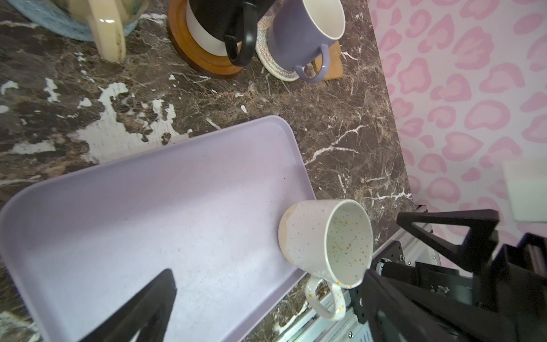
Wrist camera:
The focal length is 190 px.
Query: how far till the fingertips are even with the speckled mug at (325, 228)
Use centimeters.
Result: Close to 8.9 cm.
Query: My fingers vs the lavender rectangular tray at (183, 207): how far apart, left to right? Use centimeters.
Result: Best guess: 9.1 cm left.
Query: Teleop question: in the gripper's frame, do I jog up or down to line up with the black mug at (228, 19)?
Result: To aim directly at the black mug at (228, 19), the end effector must shift, in its own frame, up.
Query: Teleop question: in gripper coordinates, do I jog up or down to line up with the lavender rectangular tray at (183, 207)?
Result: Go down.
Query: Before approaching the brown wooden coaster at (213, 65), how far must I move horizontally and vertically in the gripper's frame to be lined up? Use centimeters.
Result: Move 6.4 cm left and 9.0 cm up.
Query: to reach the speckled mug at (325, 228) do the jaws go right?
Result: Yes
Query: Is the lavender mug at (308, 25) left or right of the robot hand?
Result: Pretty sure it's right.
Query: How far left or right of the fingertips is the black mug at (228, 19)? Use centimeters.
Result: Estimate: 3.5 cm left.
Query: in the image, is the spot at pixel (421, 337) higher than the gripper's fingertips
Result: No.
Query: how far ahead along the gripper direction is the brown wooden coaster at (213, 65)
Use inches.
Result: 8.6 in from the fingertips.
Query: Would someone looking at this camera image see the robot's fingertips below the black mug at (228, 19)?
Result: Yes.
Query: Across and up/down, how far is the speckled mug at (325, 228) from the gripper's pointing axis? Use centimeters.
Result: It's 6.3 cm right and 5.1 cm down in the gripper's frame.
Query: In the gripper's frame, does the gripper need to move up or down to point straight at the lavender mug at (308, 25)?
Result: For pointing at the lavender mug at (308, 25), the required vertical shift in the gripper's frame is up.
